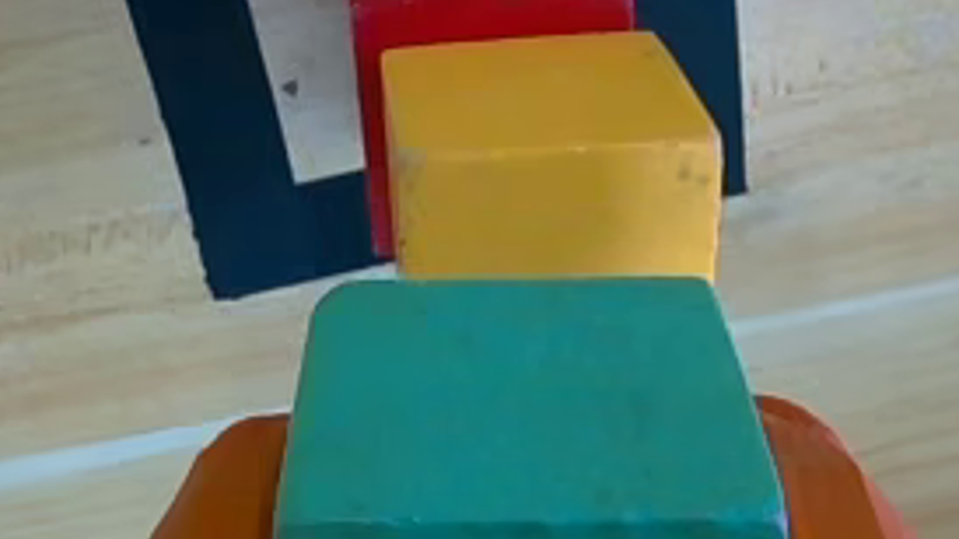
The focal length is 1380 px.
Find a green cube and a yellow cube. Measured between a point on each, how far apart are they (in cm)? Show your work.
Green cube: at (533, 502), depth ≈ 11.1 cm
Yellow cube: at (547, 159), depth ≈ 16.4 cm
Gap across the image ≈ 3.7 cm
Depth gap = 16.4 - 11.1 = 5.3 cm
Distance = √(gap across the image² + depth gap²) = √(3.7² + 5.3²) = 6.5 cm
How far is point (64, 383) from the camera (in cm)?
27.0
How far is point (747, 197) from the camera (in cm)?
25.7
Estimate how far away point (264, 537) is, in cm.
11.7
